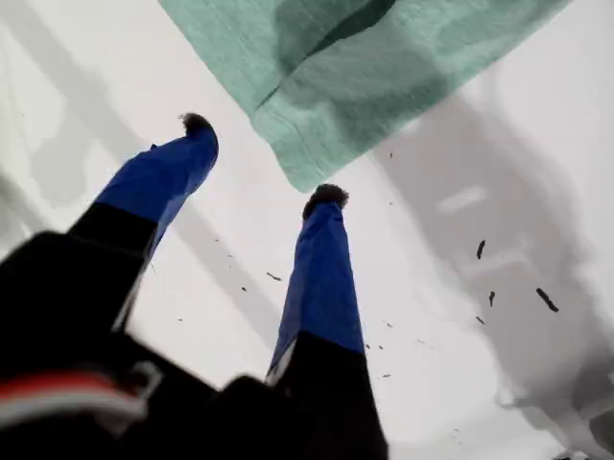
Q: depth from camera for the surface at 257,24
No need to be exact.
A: 23 centimetres, roughly.
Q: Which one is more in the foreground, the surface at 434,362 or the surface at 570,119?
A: The surface at 570,119 is the nearer one.
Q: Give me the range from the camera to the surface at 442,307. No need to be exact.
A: I'd say 27 centimetres.
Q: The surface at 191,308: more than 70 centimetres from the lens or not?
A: no
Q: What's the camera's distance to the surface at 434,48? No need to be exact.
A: The camera is 20 centimetres from the surface at 434,48.
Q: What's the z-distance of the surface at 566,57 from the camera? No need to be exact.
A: Roughly 19 centimetres from the viewpoint.
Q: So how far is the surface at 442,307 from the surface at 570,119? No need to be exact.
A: 12 centimetres or so.
